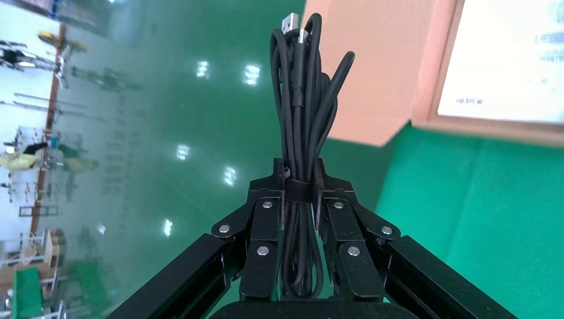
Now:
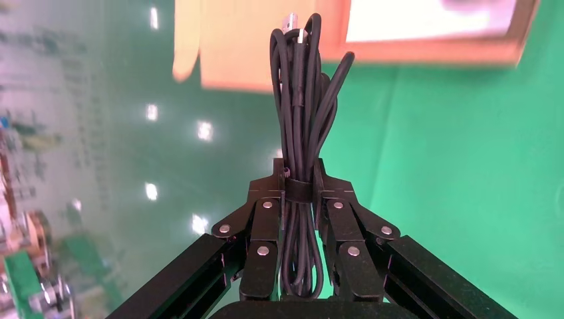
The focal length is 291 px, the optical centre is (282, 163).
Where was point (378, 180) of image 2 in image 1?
[458, 231]
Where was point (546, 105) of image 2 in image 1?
out of view
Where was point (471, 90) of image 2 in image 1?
[550, 165]
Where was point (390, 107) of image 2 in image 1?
[473, 171]
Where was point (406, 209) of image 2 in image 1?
[484, 260]
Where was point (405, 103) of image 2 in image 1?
[487, 169]
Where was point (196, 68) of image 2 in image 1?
hidden
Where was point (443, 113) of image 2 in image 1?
[523, 181]
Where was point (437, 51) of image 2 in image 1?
[519, 132]
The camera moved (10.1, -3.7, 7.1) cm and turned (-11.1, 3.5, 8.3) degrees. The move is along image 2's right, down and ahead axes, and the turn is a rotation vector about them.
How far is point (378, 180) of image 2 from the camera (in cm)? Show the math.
In image 1: (458, 231)
Lens distortion: small
With the camera's turn undone = (458, 231) rotated by (11.1, -3.5, -8.3) degrees = (435, 149)
Parallax in x = 435 - 378 = 57 px
Pixels from centre = 435 - 282 = 153 px
Depth = (focal length · move right - pixels from centre · move ahead) / parallax = (291 · 10.1 - 153 · 7.1) / 57 = (2939.1 - 1086.3) / 57 = 1852.8 / 57 = 32.5 cm
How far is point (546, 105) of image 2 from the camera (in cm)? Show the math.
In image 1: out of view, so can't triangulate
Depth by eye ≈ 22.5 cm
